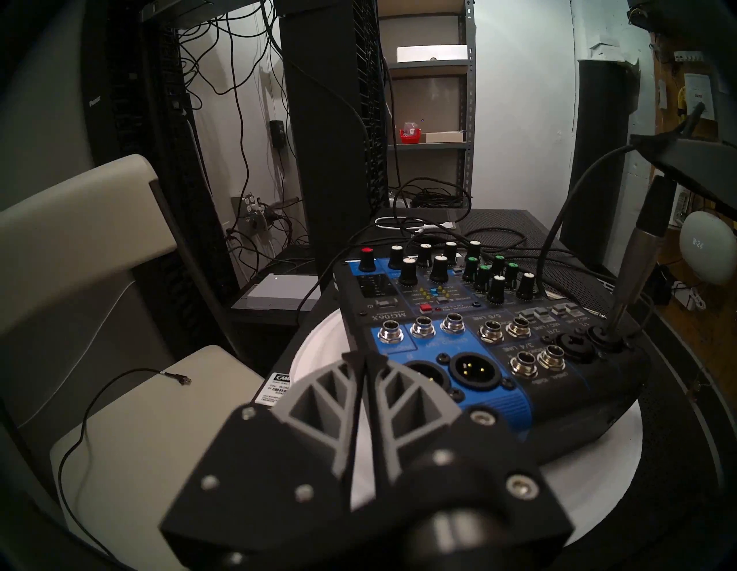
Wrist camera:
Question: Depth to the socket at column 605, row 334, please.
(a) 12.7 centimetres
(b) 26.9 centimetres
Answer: a

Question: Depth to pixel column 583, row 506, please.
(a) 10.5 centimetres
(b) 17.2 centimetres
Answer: a

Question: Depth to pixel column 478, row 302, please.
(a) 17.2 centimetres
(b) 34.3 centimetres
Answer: a

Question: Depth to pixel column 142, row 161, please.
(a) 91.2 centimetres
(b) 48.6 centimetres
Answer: b

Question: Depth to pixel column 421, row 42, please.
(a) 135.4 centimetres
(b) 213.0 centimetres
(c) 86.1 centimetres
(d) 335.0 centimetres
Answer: a

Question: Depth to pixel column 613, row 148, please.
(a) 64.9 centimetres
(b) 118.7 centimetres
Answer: b

